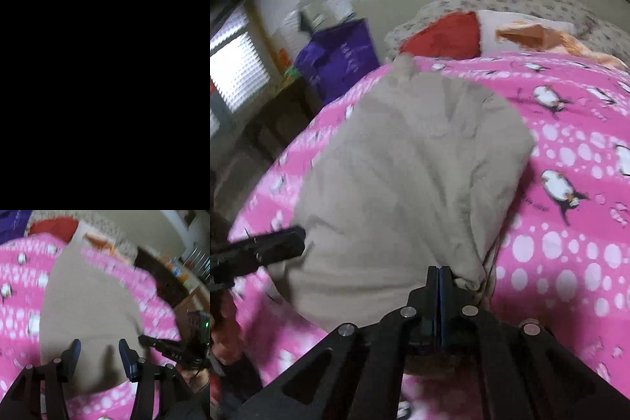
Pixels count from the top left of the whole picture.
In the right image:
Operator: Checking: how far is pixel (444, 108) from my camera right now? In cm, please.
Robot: 18.4 cm
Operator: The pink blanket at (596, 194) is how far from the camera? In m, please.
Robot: 0.130 m
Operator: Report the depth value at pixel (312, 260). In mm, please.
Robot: 148 mm
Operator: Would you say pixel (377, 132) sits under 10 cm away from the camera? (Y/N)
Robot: N
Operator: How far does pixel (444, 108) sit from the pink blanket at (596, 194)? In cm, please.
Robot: 17.2 cm
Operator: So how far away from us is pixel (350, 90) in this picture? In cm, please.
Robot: 42.0 cm
